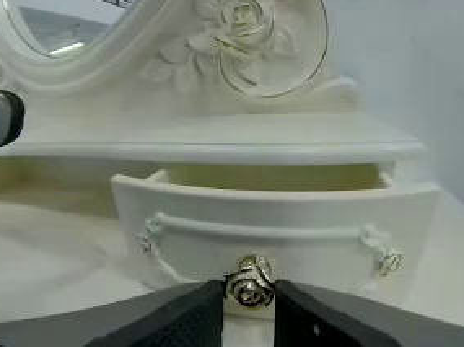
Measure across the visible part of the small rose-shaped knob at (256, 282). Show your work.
Actual span ≈ 2.1 cm
Opposite edges: (225, 282), (274, 282)
Span in the image = 274 - 225 = 49 px
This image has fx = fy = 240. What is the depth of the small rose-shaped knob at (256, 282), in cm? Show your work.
Distance = focal length · actual span / span in the image = 240 · 2.1 / 49 = 10.3 cm
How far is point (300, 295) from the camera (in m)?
0.087
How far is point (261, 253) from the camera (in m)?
0.109
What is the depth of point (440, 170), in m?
0.250
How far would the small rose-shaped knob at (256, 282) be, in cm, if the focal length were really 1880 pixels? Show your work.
Distance = focal length · actual span / span in the image = 1880 · 2.1 / 49 = 80.6 cm
